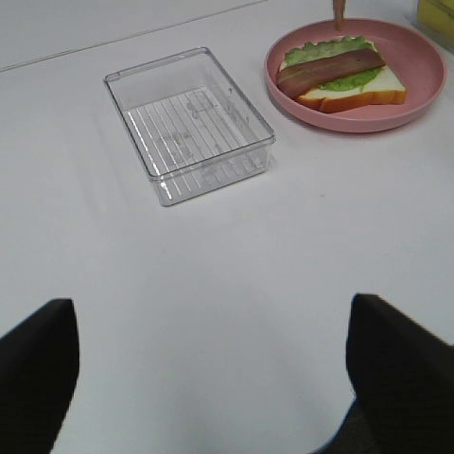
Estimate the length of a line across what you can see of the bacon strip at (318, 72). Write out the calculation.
True span ≈ 12.6 cm
Edge pixels: (278, 87), (375, 52)
Span in pixels = sqrt((375 - 278)^2 + (87 - 52)^2) = 103 px
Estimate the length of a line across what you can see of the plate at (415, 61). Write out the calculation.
True span ≈ 20.4 cm
Edge pixels: (265, 75), (445, 75)
Span in pixels = 445 - 265 = 180 px
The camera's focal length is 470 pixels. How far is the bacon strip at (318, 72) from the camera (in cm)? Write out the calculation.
Distance = focal length * true span / span in pixels = 470 * 12.6 / 103 = 57.5 cm
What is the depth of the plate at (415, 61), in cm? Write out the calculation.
Distance = focal length * true span / span in pixels = 470 * 20.4 / 180 = 53.3 cm
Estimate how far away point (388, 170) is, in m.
0.487
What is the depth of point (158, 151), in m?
0.530
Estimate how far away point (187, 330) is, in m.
0.386
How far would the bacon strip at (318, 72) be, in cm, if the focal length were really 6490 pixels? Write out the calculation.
Distance = focal length * true span / span in pixels = 6490 * 12.6 / 103 = 793.9 cm
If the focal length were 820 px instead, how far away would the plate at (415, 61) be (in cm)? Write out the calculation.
Distance = focal length * true span / span in pixels = 820 * 20.4 / 180 = 92.9 cm
